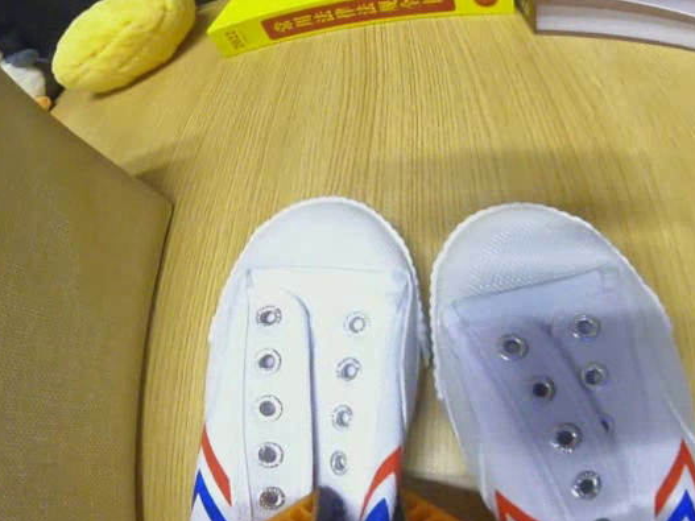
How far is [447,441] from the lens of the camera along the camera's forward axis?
0.155 metres

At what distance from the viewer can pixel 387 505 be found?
11.5cm

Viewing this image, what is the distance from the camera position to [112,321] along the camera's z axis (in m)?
0.207

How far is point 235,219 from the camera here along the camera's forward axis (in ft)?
0.837

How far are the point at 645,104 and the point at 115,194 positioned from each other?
328 mm

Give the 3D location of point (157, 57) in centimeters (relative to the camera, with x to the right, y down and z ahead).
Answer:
(-20.4, -26.3, 39.2)

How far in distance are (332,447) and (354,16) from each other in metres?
0.374

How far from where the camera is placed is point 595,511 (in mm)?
92

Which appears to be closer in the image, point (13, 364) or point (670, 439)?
point (670, 439)

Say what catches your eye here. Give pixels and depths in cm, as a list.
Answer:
- tan fabric storage box (1, 358): 13.2 cm

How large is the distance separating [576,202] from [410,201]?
0.085m

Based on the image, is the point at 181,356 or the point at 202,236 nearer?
the point at 181,356

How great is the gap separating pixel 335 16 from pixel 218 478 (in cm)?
38.9

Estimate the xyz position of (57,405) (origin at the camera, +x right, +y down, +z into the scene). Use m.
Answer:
(-0.133, 0.069, 0.153)

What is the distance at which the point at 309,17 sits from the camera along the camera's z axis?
1.071 ft

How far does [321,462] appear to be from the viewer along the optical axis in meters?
0.129

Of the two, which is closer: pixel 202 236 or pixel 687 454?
pixel 687 454

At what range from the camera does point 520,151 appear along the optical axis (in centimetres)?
22.0
